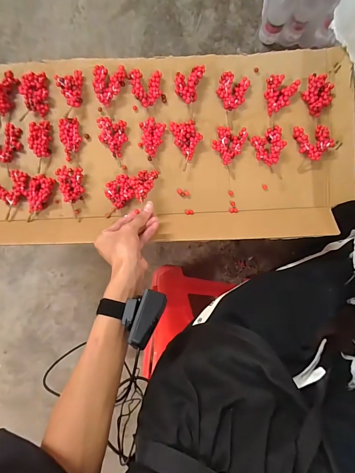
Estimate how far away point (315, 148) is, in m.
0.492
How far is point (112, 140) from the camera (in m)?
0.499
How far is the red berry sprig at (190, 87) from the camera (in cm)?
49.8
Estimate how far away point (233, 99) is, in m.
0.490
